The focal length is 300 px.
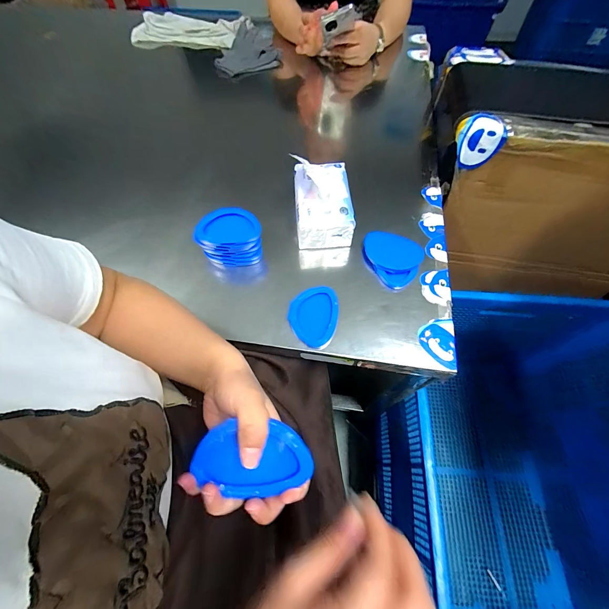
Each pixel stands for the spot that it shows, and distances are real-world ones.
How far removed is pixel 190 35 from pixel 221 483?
1124mm

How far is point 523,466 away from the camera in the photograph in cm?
96.9

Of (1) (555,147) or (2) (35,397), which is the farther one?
(1) (555,147)

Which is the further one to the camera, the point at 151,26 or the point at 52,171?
the point at 52,171

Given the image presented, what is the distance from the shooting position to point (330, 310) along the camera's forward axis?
1.466ft

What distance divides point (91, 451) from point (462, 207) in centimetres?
71.3

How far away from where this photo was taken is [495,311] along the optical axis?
77.4cm

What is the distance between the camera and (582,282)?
0.725 metres

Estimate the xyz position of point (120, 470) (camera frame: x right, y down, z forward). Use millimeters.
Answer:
(-120, 108, 193)

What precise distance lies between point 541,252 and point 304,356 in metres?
0.629

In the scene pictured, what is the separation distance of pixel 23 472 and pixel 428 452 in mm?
615

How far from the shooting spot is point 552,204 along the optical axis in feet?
1.907

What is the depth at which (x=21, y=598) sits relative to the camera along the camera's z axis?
0.460 feet

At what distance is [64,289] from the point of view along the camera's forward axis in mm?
250

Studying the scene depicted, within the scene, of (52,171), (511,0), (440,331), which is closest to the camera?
(440,331)

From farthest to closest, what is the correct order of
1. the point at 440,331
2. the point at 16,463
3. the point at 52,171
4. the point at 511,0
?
the point at 511,0
the point at 52,171
the point at 440,331
the point at 16,463

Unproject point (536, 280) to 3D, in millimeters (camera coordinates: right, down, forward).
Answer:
(591, -61, 754)

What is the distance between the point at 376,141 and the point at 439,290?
1.469 metres

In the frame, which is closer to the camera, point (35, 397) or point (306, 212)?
point (35, 397)

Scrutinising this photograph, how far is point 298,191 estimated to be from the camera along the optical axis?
1.613ft

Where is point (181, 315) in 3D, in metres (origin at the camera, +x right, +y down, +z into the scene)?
(-0.136, 0.013, 0.327)

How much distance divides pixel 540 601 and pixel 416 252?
1.026m

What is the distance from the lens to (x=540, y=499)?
2.961ft
